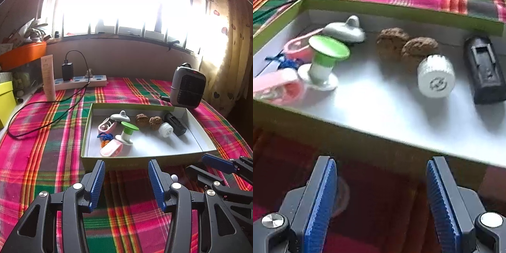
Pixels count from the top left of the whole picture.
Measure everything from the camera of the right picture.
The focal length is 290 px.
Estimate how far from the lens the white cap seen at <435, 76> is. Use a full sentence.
The estimated depth of the white cap seen at <435, 76> from the camera is 0.201 m.

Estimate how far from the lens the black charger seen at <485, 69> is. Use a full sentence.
The estimated depth of the black charger seen at <485, 69> from the camera is 0.204 m.

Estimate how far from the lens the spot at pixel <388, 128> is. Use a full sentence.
The estimated depth of the spot at pixel <388, 128> from the camera is 0.203 m.

